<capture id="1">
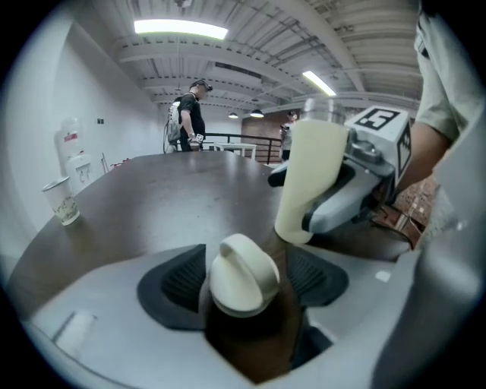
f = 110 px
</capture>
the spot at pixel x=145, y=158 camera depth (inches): 24.6
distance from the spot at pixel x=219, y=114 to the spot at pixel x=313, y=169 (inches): 245.0
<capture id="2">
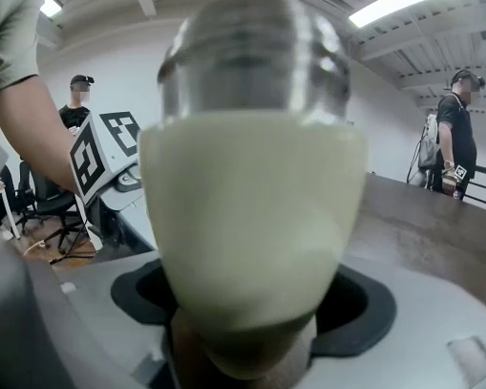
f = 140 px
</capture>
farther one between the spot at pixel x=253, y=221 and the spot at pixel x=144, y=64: spot at pixel x=144, y=64
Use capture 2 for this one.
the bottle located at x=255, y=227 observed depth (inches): 1.7
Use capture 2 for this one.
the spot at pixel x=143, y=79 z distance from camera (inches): 46.1
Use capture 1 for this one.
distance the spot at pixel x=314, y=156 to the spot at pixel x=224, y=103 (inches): 235.2
